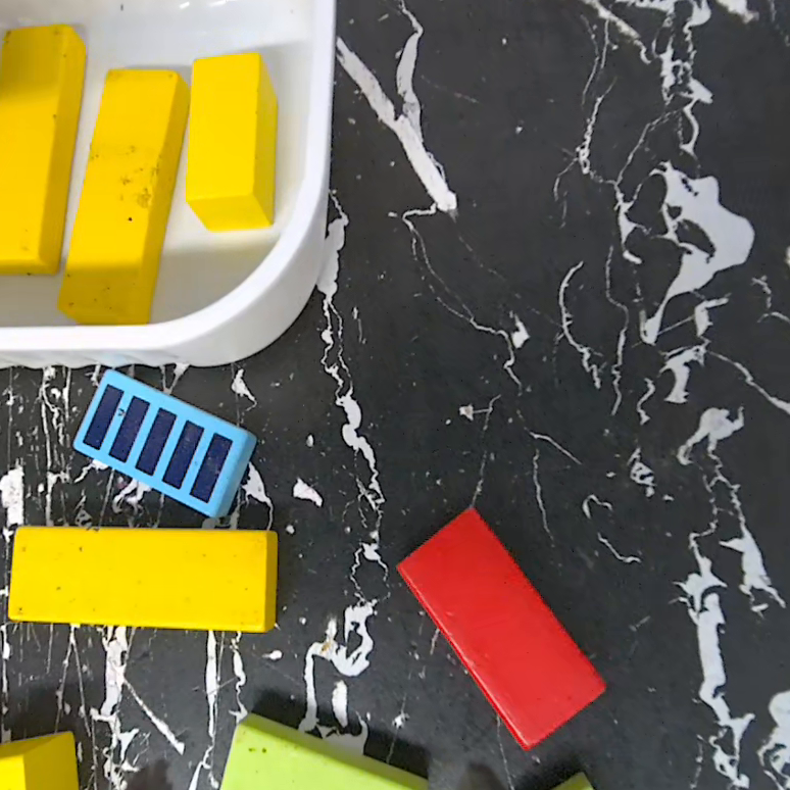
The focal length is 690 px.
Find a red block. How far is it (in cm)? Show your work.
Location: (532, 670)
Edges: (460, 658), (541, 598)
Apparent size = √((541 − 460)² + (658 − 598)²) = 101 px
Real size ≈ 2.9 cm
Depth = focal length × real size ÷ apparent size = 690 × 2.9 ÷ 101 = 19.8 cm
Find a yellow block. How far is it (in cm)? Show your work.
Location: (144, 100)
Edges: (83, 188), (171, 206)
Apparent size = √((171 − 83)² + (206 − 188)²) = 90 px
Real size ≈ 3.3 cm
Depth = focal length × real size ÷ apparent size = 690 × 3.3 ÷ 90 = 25.3 cm
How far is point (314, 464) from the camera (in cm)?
23.6
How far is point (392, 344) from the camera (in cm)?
23.9
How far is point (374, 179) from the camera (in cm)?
25.1
